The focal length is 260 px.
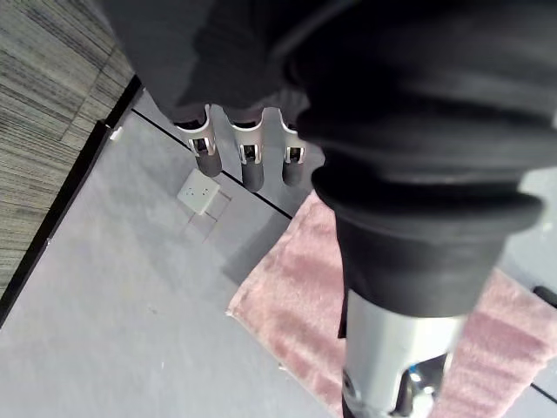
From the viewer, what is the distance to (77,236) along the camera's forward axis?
0.635m

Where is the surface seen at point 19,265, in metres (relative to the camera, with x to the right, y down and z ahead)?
(-0.706, 0.121, 0.696)

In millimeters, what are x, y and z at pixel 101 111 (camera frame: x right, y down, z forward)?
(-463, -272, 662)

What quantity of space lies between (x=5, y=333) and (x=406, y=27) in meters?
1.028

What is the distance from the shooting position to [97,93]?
0.635 metres

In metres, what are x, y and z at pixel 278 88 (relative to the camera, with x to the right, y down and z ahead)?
(-0.002, -0.037, 0.074)

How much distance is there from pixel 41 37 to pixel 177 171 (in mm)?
353

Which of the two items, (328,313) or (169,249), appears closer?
(328,313)

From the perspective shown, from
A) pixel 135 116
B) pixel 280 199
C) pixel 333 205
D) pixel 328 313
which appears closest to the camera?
pixel 333 205

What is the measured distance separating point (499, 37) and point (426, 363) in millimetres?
78

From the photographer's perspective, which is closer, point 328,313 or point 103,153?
point 328,313

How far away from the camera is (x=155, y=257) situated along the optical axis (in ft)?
1.846

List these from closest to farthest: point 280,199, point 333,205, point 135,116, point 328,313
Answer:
point 333,205 < point 328,313 < point 280,199 < point 135,116

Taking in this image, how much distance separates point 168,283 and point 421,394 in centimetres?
54.9

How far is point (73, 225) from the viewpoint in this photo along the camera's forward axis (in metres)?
0.644

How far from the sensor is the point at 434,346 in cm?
6.7

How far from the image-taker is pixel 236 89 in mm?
78

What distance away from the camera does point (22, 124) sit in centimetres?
55.4

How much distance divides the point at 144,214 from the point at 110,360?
1.036ft

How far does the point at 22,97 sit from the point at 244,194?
49.7 centimetres

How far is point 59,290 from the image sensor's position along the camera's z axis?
0.632 metres

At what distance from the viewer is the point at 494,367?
1.076ft

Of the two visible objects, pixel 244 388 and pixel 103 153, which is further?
pixel 103 153
